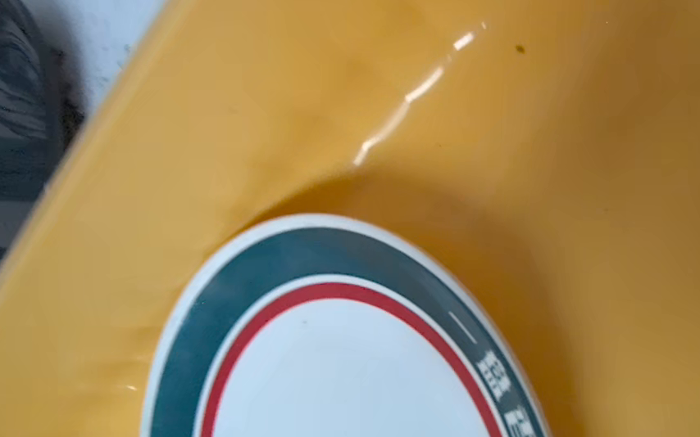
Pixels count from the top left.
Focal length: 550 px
(1) Find the distance between the spot at x=122, y=190 and the camera. (in cm) Round it. Use a full sentence.
Solution: Along the camera's viewing axis, the spot at x=122, y=190 is 18 cm out.
(2) Work out how far the spot at x=184, y=389 is from the camera's viewpoint. (in cm) Round it. Use a full sentence.
Solution: The depth at the spot at x=184, y=389 is 23 cm.
(3) Depth estimate for the spot at x=236, y=335, please. (in cm) Round it. Use a full sentence.
Solution: From the lens, the spot at x=236, y=335 is about 21 cm away.
